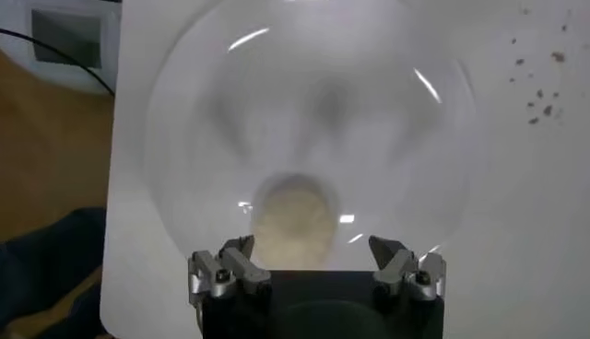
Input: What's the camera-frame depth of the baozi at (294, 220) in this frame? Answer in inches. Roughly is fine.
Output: 12
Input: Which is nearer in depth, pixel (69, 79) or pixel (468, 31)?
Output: pixel (468, 31)
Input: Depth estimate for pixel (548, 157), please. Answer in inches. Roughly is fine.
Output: 13
